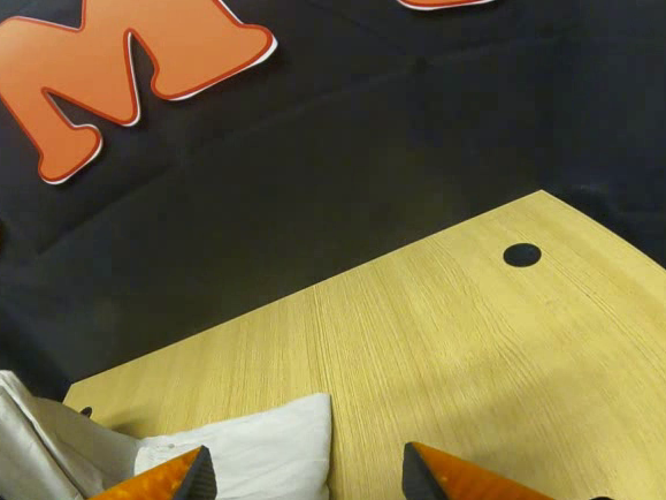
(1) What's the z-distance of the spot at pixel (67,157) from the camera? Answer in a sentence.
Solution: The image puts the spot at pixel (67,157) at a depth of 38.0 centimeters.
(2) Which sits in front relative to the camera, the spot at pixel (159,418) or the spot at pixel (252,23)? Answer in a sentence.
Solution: In the depth comparison of the spot at pixel (159,418) and the spot at pixel (252,23), the closer one is the spot at pixel (252,23).
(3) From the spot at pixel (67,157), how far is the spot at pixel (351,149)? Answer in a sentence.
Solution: In the real scene, the spot at pixel (67,157) and the spot at pixel (351,149) are separated by 37.3 centimeters, point to point.
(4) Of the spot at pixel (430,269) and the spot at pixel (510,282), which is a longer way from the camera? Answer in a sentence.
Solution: Of the two, the spot at pixel (430,269) and the spot at pixel (510,282), the farther is the spot at pixel (430,269).
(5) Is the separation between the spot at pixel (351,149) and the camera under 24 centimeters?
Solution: No.
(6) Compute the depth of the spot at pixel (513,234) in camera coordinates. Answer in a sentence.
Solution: The range from the camera to the spot at pixel (513,234) is 49.1 centimeters.
